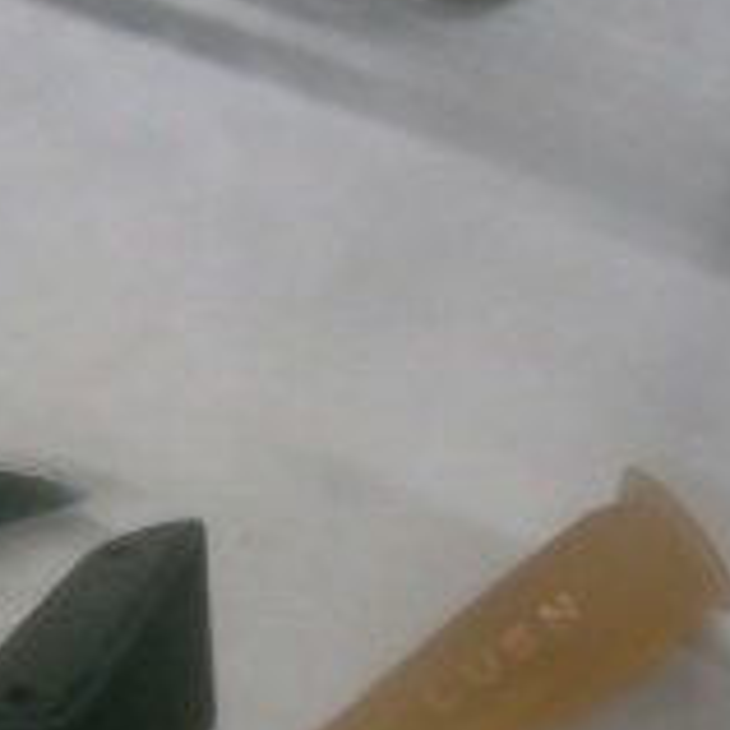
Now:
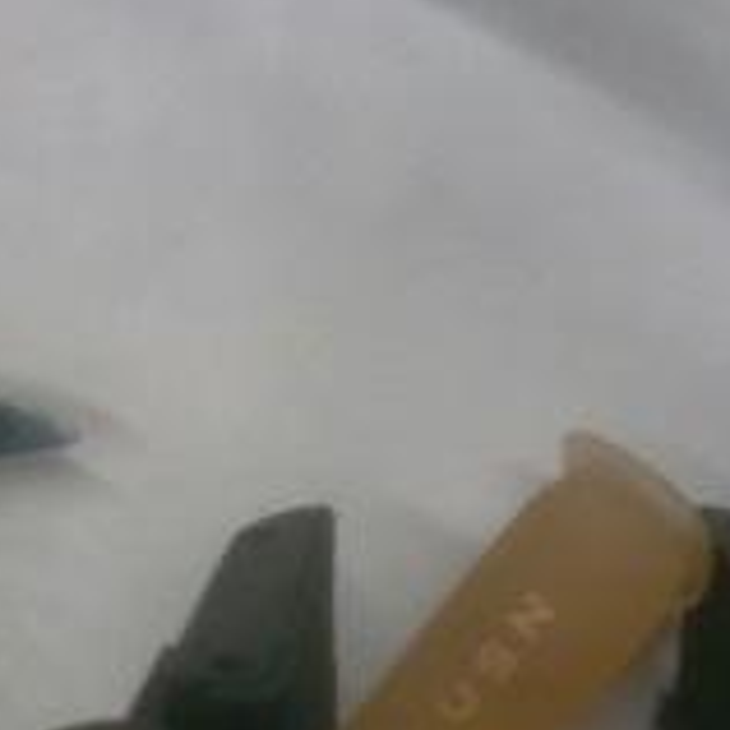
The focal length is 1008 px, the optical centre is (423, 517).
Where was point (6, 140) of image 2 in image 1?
[21, 270]
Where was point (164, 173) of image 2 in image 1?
[146, 279]
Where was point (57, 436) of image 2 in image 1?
[69, 498]
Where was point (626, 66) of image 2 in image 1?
[515, 141]
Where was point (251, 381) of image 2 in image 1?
[228, 435]
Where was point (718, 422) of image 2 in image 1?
[619, 420]
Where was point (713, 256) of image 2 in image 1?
[603, 284]
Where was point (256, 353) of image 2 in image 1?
[230, 412]
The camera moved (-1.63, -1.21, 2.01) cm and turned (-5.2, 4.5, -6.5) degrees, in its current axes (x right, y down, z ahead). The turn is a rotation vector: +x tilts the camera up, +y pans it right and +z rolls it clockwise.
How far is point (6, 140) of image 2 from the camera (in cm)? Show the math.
Match in image 1: (21, 270)
Lens distortion: small
With the camera's turn undone = (21, 270) rotated by (5.2, -4.5, 6.5) degrees = (-49, 108)
Parallax in x = -49 − 6 = -55 px
Pixels from centre = -49 − 423 = -472 px
Depth = (focal length × move right − pixels from centre × move ahead) ÷ parallax = (1008 × (-1.63) − (-472) × 2.01) ÷ (-55) = (-1643.04 − (-948.72)) ÷ (-55) = -694.32 ÷ (-55) = 12.6 cm
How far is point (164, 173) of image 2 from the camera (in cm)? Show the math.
Match in image 1: (146, 279)
Lens distortion: small
With the camera's turn undone = (146, 279) rotated by (5.2, -4.5, 6.5) degrees = (86, 136)
Parallax in x = 86 − 164 = -78 px
Pixels from centre = 86 − 423 = -337 px
Depth = (focal length × move right − pixels from centre × move ahead) ÷ parallax = (1008 × (-1.63) − (-337) × 2.01) ÷ (-78) = (-1643.04 − (-677.37)) ÷ (-78) = -965.67 ÷ (-78) = 12.4 cm
